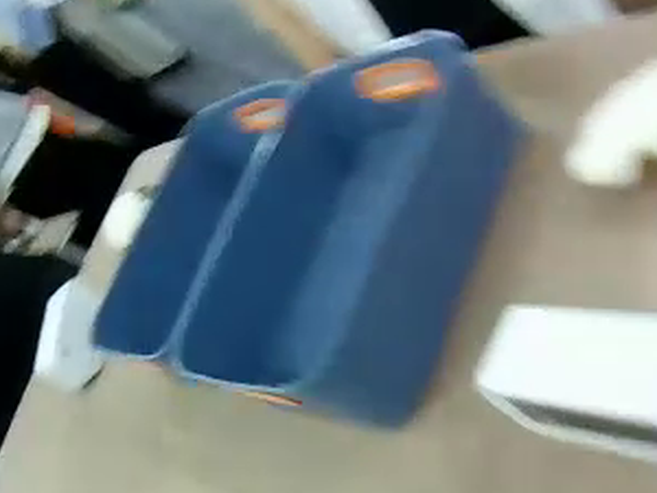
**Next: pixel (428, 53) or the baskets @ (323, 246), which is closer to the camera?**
Pixel (428, 53)

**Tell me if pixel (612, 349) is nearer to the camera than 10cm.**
No

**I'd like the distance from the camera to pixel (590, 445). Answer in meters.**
0.410m

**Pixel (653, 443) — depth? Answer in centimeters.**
36.3cm

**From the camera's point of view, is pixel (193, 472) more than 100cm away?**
No

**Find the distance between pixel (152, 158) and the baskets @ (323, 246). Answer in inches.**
24.9in

